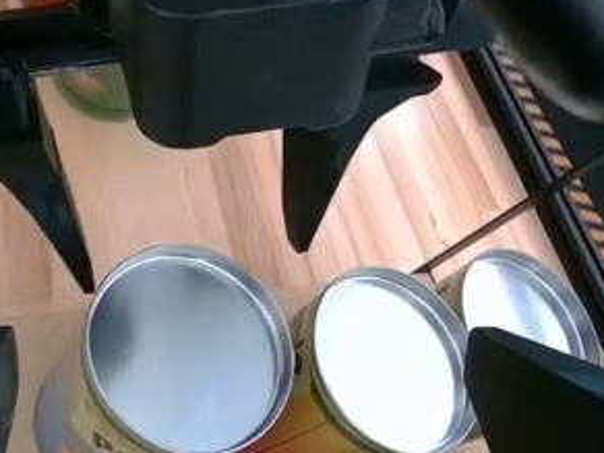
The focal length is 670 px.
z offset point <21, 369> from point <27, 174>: 8.4 cm.
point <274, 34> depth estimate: 11.9 cm.
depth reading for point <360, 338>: 23.9 cm.
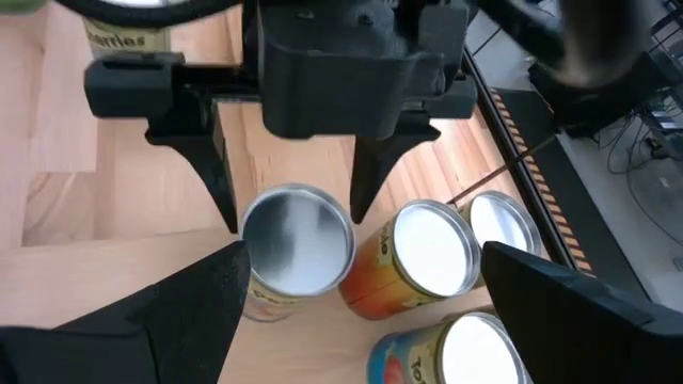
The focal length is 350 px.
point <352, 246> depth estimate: 21.0 cm.
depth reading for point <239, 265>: 9.4 cm.
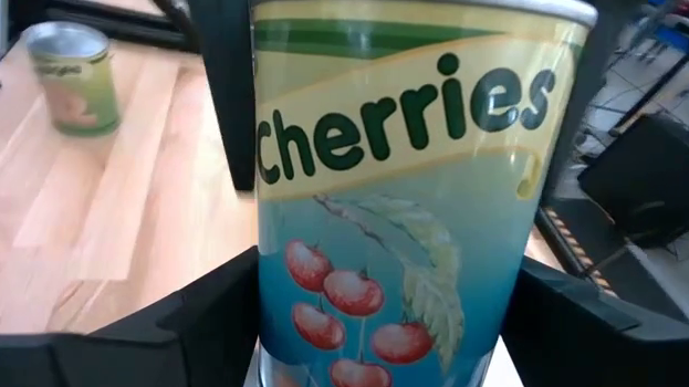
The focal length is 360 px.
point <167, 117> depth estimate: 46.5 cm.
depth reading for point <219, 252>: 35.4 cm.
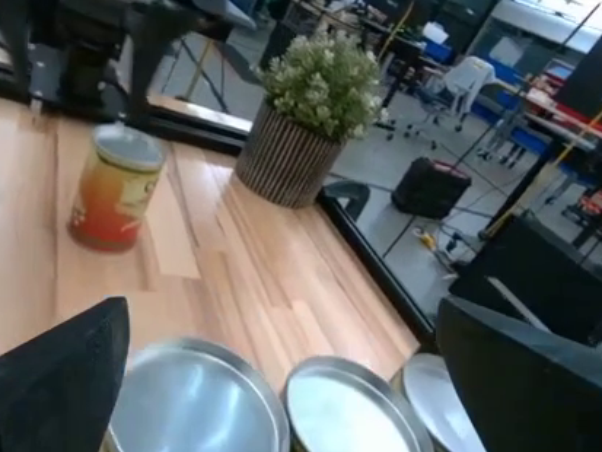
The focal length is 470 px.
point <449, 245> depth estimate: 336.9 cm.
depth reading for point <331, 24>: 448.4 cm.
